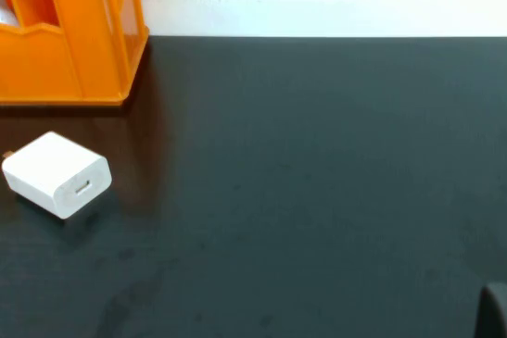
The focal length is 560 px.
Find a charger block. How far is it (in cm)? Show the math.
Location: (54, 172)
Edges: (19, 151), (96, 195)
Span in pixels = sqrt((96 - 19)**2 + (195 - 151)**2) = 89 px
Actual span ~ 6.0 cm
Depth = focal length * actual span / span in pixels = 560 * 6.0 / 89 = 37.8 cm
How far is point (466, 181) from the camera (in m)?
0.42
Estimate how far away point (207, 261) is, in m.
0.36
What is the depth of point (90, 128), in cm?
45.7
